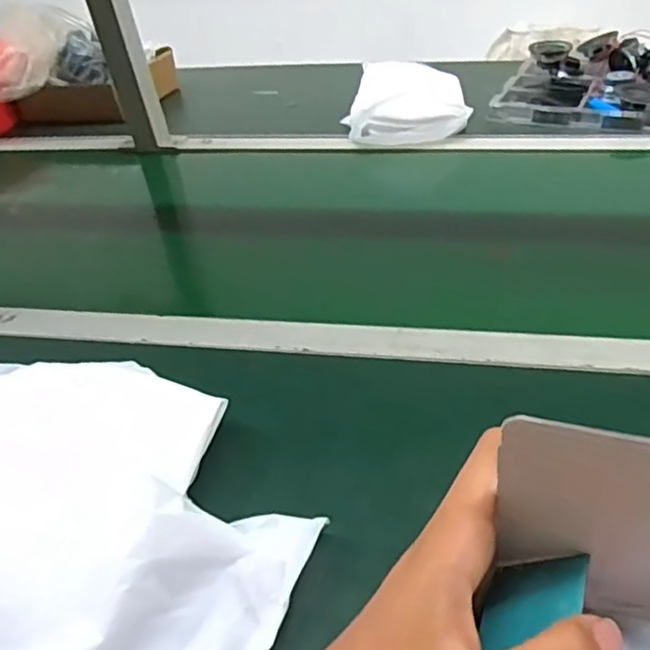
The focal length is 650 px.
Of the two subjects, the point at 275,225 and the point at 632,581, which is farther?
the point at 275,225

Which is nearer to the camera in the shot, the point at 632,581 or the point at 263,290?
the point at 632,581

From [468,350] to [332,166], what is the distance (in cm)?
57.7

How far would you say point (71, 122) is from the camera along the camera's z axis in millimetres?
1600

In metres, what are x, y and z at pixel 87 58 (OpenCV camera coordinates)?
(-0.401, -0.460, 1.167)

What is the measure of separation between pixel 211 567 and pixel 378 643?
0.183 meters

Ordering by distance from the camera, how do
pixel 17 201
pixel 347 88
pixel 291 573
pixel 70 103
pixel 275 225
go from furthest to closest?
pixel 70 103
pixel 17 201
pixel 347 88
pixel 275 225
pixel 291 573

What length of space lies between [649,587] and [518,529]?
0.178 feet

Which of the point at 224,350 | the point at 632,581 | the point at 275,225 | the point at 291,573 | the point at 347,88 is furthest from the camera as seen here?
the point at 347,88

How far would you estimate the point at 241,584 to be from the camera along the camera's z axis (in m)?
0.381

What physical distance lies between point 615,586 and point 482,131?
80.2 cm

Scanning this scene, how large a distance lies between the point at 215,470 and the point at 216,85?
3.026 feet

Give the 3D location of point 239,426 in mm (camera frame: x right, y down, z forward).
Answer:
(-63, 77, 510)

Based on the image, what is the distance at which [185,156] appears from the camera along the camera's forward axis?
1.033 metres

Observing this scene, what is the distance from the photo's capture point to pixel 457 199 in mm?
996

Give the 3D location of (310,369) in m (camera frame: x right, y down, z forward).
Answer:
(-0.010, 0.037, 0.555)

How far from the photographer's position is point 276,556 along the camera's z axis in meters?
0.388

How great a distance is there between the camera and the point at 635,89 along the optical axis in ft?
2.942

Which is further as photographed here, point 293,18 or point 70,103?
point 293,18

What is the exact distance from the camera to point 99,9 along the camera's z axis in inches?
35.53

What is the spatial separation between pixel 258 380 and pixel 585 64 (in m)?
0.870

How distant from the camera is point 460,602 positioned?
0.710 feet

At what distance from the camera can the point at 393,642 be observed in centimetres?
21.6
